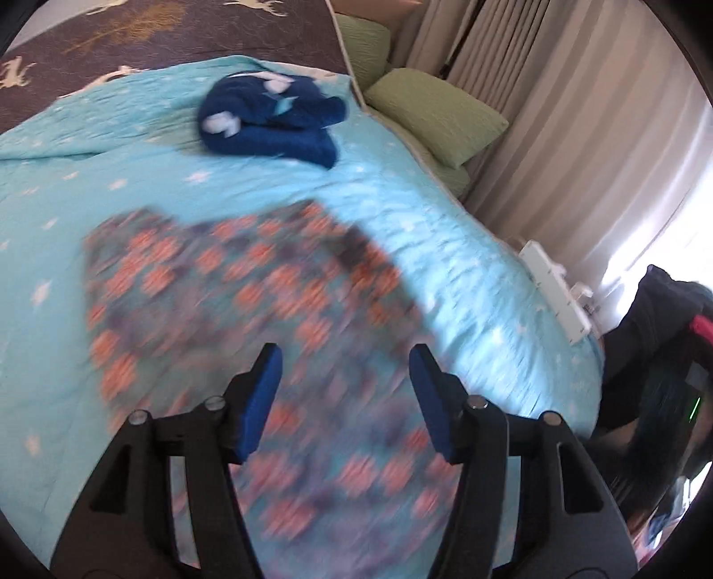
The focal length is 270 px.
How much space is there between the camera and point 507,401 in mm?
214

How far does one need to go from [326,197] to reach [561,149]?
3.225ft

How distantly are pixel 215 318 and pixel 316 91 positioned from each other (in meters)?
0.35

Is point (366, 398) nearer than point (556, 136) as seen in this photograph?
Yes

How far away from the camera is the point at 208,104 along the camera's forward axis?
25.8 centimetres

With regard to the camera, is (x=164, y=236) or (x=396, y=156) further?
(x=396, y=156)

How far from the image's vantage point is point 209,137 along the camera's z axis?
10.57 inches

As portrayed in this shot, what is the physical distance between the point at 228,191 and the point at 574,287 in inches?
23.33

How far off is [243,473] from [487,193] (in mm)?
1233

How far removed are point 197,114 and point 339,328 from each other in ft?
1.07

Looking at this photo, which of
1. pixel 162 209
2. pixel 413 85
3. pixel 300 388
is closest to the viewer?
pixel 300 388

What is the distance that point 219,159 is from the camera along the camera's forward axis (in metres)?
0.29

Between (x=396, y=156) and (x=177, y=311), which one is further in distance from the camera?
(x=396, y=156)

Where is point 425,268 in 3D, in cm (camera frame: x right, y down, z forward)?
(9.1, -1.6, 30.5)

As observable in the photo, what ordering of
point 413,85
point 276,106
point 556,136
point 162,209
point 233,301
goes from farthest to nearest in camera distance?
1. point 413,85
2. point 556,136
3. point 276,106
4. point 162,209
5. point 233,301

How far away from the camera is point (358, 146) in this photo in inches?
20.57

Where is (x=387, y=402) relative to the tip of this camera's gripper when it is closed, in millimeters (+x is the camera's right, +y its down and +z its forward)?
(24, 34, 15)

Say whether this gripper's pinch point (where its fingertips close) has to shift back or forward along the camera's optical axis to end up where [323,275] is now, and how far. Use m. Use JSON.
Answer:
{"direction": "forward", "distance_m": 0.060}

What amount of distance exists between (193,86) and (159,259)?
0.64m

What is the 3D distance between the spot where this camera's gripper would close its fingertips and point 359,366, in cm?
3.0

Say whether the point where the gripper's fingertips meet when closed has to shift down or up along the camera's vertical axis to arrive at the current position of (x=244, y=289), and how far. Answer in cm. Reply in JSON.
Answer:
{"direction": "up", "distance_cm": 3.1}

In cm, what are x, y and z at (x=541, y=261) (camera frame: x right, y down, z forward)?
(40.0, -4.4, 45.6)

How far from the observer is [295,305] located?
172 millimetres

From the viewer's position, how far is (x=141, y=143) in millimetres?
286

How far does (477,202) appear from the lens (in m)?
1.08

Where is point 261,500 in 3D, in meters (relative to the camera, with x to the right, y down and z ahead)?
(-0.041, 0.105, 0.097)

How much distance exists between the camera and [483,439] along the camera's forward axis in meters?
0.06
